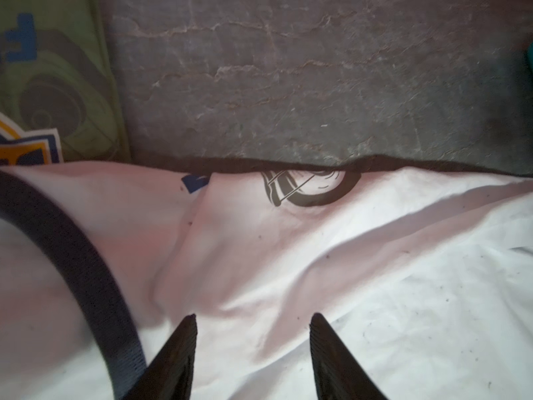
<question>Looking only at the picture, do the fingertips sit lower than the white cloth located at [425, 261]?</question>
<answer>Yes.</answer>
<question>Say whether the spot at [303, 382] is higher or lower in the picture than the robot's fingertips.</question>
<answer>In the picture, the spot at [303, 382] appears lower than the robot's fingertips.</answer>
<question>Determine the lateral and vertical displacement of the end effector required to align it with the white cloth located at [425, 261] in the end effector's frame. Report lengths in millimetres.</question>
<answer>The gripper should go 154 mm to the right and 48 mm down.</answer>
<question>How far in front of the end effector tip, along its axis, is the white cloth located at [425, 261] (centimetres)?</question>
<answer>Close to 9 cm.</answer>
